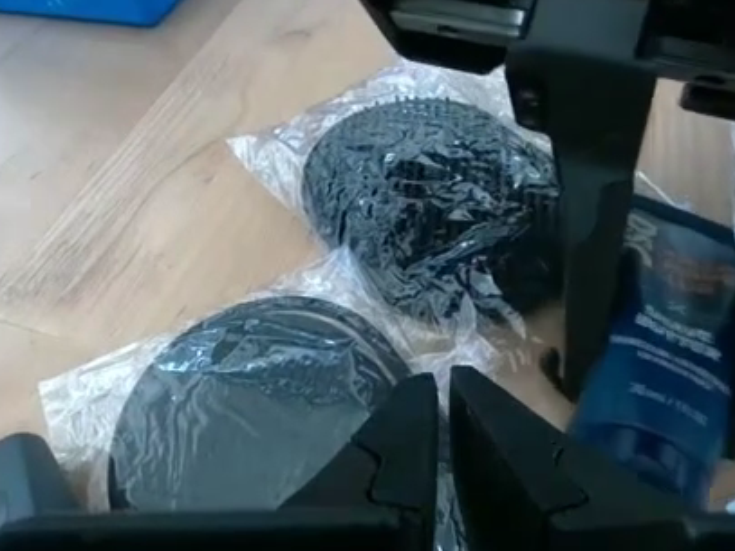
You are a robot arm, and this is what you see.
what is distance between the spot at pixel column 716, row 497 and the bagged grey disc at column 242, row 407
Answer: 10.8cm
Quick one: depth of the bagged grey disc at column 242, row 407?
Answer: 14.0cm
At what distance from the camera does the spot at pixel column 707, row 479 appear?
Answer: 11.0cm
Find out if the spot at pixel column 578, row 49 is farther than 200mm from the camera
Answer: No
